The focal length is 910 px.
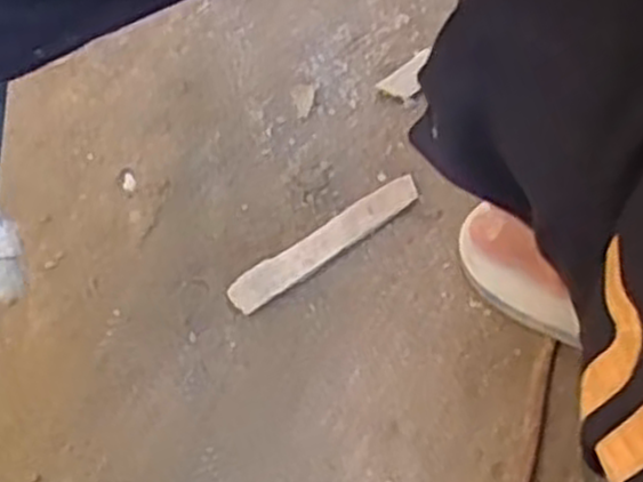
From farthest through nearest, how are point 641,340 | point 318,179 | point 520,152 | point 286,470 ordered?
1. point 318,179
2. point 286,470
3. point 520,152
4. point 641,340

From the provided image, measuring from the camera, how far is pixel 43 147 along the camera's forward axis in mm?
635

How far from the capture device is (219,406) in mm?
573

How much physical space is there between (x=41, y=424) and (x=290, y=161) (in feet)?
0.771

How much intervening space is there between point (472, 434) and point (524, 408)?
0.120 ft

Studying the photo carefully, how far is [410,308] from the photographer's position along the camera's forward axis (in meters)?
0.591

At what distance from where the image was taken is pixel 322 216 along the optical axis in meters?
0.614

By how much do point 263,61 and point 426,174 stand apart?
5.48 inches

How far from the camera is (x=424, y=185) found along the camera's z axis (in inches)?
24.43

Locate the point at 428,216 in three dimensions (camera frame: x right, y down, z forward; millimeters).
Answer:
(72, -16, 615)

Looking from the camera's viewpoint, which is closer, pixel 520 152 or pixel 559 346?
pixel 520 152

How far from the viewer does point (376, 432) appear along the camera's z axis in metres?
0.569

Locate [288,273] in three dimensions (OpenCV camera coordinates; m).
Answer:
(-0.021, 0.021, 0.585)

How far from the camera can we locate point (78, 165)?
0.632 m

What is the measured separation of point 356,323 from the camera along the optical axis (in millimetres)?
588

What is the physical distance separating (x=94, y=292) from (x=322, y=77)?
21.6 centimetres

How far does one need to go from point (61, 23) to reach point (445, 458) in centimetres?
35.6

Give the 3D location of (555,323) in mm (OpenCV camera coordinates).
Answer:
(144, 51, 561)

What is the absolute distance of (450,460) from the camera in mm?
561

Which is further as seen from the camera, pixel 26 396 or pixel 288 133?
pixel 288 133

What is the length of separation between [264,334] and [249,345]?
0.012m

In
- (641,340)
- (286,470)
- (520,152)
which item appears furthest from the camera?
(286,470)

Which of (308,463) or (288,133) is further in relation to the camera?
(288,133)
